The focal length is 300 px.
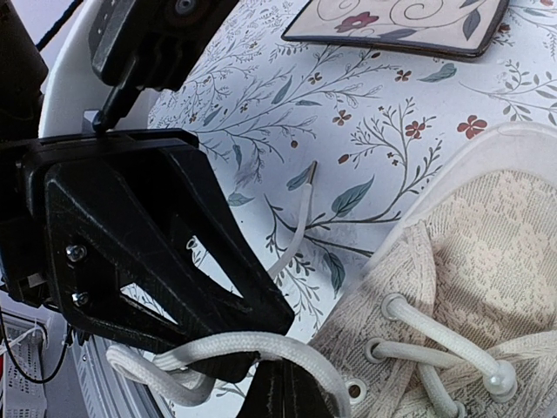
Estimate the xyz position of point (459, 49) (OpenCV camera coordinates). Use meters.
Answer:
(0.108, -0.095, 0.139)

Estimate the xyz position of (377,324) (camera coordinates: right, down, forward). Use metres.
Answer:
(0.031, 0.038, 0.087)

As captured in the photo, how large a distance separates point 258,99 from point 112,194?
9.24 inches

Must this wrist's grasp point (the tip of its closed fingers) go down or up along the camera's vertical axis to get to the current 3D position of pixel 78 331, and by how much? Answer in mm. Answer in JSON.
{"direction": "down", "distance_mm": 136}

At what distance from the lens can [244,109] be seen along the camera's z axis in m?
0.293

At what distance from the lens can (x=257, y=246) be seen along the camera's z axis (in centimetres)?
20.6

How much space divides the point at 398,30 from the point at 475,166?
0.506 ft

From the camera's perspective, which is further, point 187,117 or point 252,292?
point 187,117

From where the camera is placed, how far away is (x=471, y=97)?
143mm

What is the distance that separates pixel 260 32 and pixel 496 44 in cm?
30.8

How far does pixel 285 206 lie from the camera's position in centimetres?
20.4

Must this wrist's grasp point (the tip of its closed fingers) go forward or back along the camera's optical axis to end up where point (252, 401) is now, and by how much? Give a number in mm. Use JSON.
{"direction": "back", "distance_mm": 31}

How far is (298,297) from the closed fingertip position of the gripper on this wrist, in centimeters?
7.6

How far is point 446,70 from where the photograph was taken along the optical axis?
6.32 inches

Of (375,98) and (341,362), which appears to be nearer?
(341,362)

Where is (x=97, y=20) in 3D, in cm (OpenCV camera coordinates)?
(-5.3, -5.5, 6.3)

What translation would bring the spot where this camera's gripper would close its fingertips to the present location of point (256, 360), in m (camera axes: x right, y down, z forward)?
(-0.008, -0.011, -0.020)

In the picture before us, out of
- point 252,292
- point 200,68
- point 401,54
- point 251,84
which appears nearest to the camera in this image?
point 252,292

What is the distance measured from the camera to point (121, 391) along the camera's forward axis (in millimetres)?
246

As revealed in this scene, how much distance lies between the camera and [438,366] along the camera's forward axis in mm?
70

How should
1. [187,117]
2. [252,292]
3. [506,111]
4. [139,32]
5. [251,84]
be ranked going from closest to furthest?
1. [139,32]
2. [252,292]
3. [506,111]
4. [251,84]
5. [187,117]

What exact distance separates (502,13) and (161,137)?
0.218m

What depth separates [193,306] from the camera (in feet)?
0.233

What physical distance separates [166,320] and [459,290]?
102 mm

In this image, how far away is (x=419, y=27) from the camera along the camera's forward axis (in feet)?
0.565

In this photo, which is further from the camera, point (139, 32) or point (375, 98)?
point (375, 98)

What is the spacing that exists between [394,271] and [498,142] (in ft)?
0.190
